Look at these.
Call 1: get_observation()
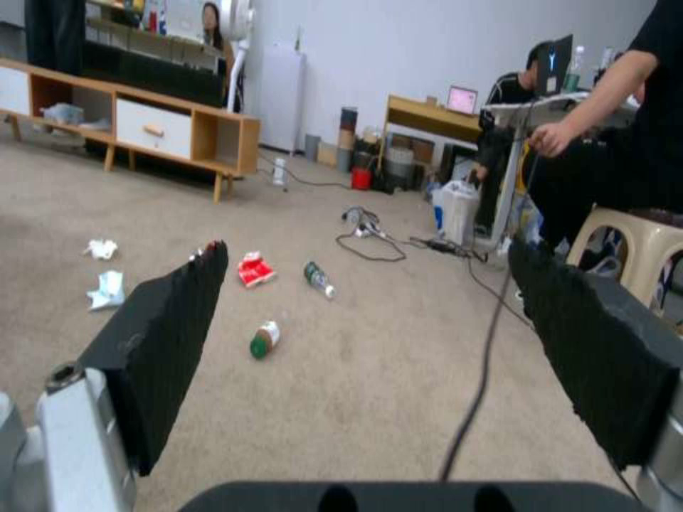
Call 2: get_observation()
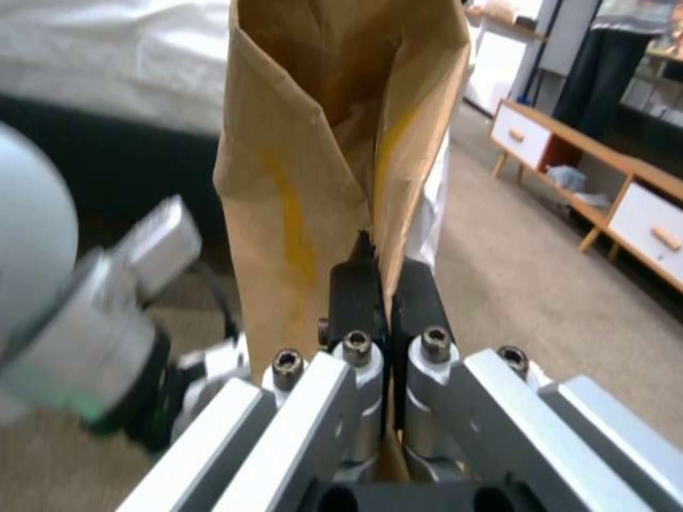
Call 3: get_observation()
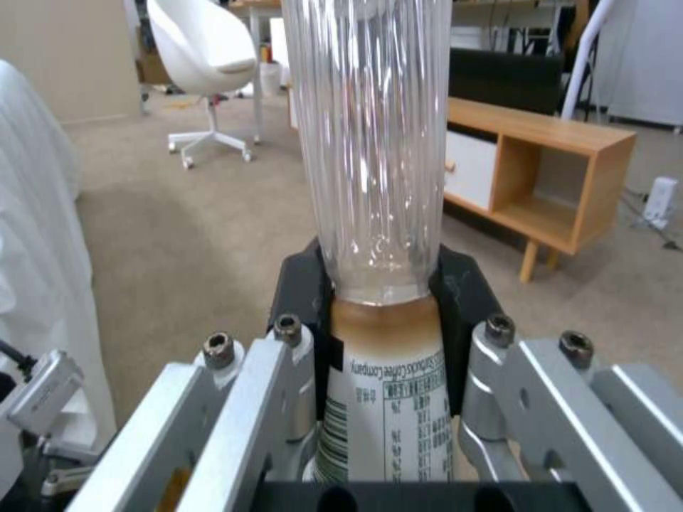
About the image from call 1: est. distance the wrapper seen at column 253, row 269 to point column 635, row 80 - 140.0 cm.
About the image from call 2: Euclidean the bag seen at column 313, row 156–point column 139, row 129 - 64.2 cm.
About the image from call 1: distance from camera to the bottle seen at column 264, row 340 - 89.4 cm.
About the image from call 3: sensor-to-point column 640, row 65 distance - 298.1 cm.
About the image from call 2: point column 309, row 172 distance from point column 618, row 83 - 281.9 cm.
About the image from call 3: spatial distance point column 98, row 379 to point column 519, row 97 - 156.4 cm.
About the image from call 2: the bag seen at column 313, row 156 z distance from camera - 12.5 cm.
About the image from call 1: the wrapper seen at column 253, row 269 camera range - 126.6 cm.
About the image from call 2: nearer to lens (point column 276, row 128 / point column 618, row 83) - Point column 276, row 128.
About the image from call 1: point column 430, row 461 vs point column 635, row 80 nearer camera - Point column 430, row 461.
